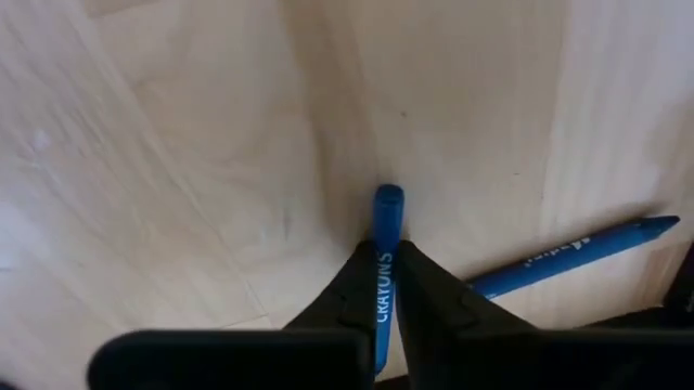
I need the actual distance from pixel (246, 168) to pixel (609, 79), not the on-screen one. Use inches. The 3D distance between pixel (246, 168) and pixel (609, 79) comes to 3.6 in.
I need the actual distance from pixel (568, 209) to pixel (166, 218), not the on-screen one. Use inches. The 3D distance between pixel (568, 209) and pixel (166, 218) comes to 4.6 in.
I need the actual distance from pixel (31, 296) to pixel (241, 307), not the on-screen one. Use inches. The 3D distance between pixel (31, 296) and pixel (241, 307) comes to 2.3 in.
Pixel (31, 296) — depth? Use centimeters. From the viewpoint of this photo, pixel (31, 296) is 9.8 cm away.
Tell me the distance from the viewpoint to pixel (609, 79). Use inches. In this image, the depth of pixel (609, 79) is roughly 3.3 in.
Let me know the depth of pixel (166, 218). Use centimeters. Pixel (166, 218) has a depth from the camera of 9.0 cm.
